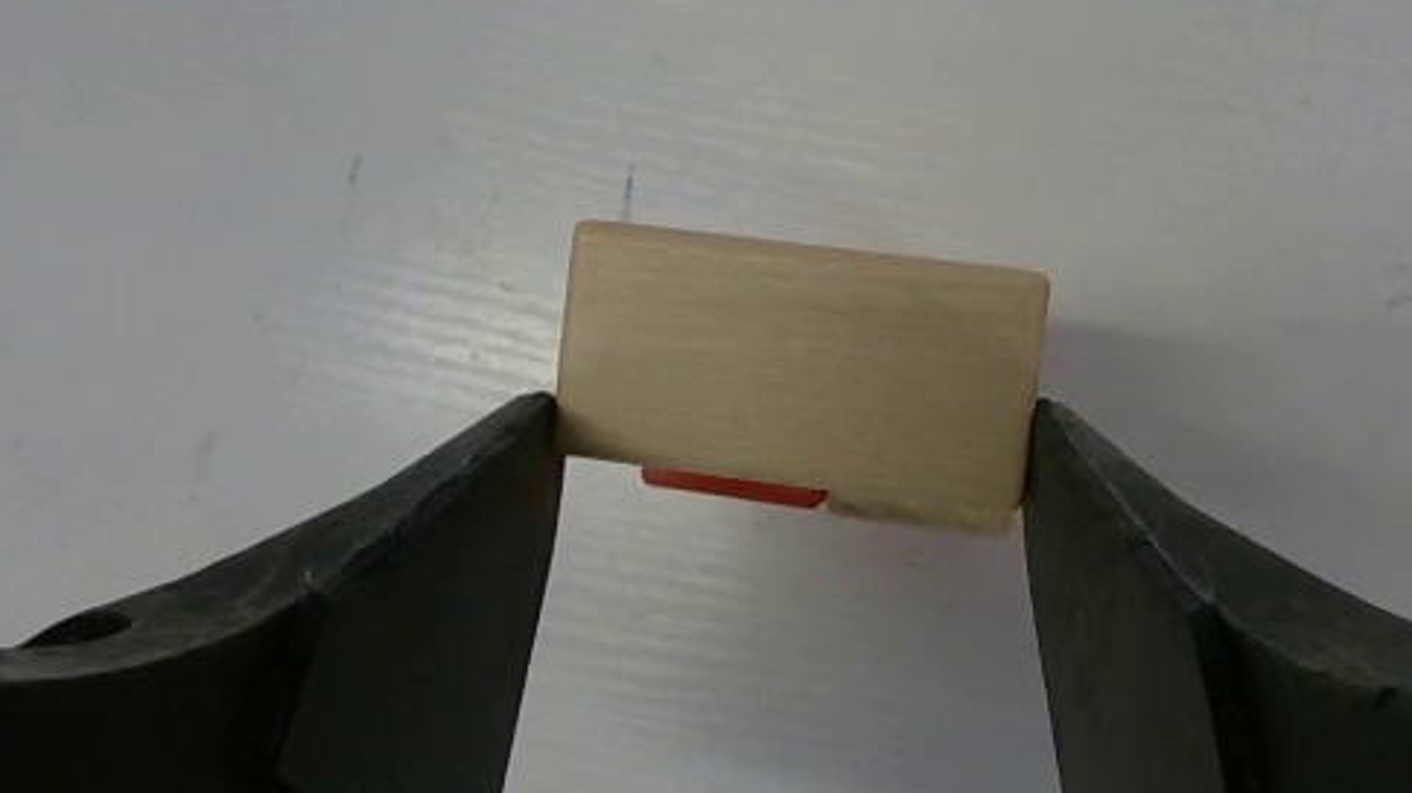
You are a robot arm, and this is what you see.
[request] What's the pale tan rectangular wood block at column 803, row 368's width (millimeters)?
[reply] 30 mm
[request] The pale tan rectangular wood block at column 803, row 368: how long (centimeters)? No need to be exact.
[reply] 6 cm
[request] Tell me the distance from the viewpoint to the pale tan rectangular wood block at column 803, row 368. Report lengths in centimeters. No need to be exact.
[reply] 14 cm
